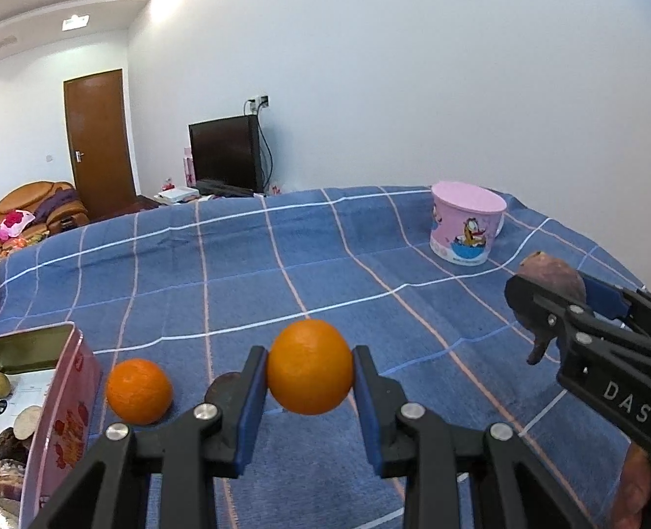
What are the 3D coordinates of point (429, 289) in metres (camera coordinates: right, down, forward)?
(0.106, 0.025, 0.295)

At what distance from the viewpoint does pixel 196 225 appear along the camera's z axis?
350 millimetres

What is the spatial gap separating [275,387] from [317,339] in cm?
2.4

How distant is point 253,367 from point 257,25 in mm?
1854

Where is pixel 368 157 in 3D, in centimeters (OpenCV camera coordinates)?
(18.3, -45.2, 120.8)

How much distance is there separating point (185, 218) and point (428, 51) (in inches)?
40.23

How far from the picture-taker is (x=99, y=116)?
2773 millimetres

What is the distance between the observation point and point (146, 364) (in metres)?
0.162

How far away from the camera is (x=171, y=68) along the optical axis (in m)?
2.010

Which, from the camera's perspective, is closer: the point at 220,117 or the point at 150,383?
the point at 150,383

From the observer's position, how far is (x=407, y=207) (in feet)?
1.370

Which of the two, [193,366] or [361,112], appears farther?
[361,112]

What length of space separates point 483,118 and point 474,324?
2.904ft

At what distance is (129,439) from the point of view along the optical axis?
55 mm

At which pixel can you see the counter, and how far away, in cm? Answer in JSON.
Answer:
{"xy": [318, 257], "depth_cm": 36.1}

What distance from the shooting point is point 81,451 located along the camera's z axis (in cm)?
11.5

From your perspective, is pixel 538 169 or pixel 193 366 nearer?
pixel 193 366

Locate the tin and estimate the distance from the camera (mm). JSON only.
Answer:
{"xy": [68, 414], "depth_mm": 119}

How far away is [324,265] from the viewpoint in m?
0.345
